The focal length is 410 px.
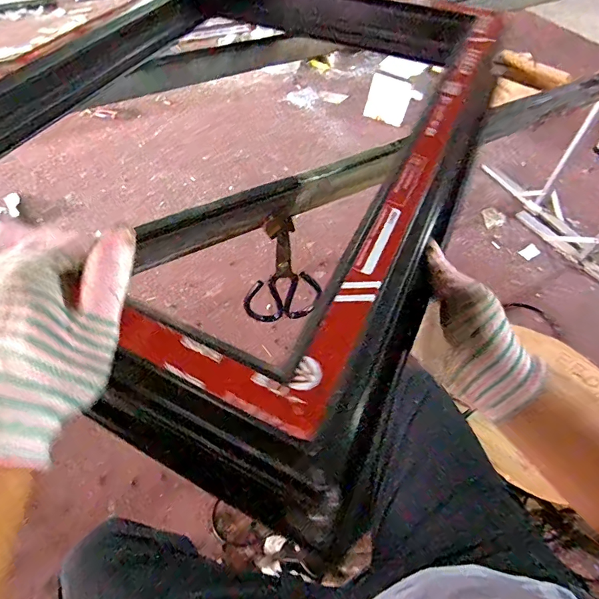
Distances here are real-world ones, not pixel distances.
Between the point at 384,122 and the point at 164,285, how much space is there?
1.531 metres

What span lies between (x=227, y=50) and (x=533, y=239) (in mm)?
1474

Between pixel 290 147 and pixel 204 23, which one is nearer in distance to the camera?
pixel 204 23

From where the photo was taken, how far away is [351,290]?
27.3cm

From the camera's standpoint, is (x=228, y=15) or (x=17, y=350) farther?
(x=228, y=15)

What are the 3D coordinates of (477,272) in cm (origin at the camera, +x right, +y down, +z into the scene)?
(70.8, -11.1, 166.5)

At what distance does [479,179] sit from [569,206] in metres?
0.558

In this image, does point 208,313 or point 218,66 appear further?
point 208,313

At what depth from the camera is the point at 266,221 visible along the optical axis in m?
0.462

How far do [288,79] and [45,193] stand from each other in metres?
1.582

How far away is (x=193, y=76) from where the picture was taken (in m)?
0.777

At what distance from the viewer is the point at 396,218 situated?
31.5 cm

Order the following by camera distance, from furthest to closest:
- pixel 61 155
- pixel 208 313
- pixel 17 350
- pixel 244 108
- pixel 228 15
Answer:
pixel 244 108, pixel 61 155, pixel 208 313, pixel 228 15, pixel 17 350

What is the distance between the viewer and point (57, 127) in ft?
6.298

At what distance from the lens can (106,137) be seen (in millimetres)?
2004

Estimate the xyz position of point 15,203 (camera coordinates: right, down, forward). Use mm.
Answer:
(-1177, -398, 1613)

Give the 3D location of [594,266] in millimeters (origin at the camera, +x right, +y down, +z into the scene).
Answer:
(1118, -129, 1603)

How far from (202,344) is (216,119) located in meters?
2.173

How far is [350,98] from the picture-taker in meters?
2.289

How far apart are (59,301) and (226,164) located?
178.8 cm

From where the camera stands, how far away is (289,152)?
2147 millimetres

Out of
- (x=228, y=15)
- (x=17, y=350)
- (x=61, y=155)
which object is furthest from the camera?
(x=61, y=155)

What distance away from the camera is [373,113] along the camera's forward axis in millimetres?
2231
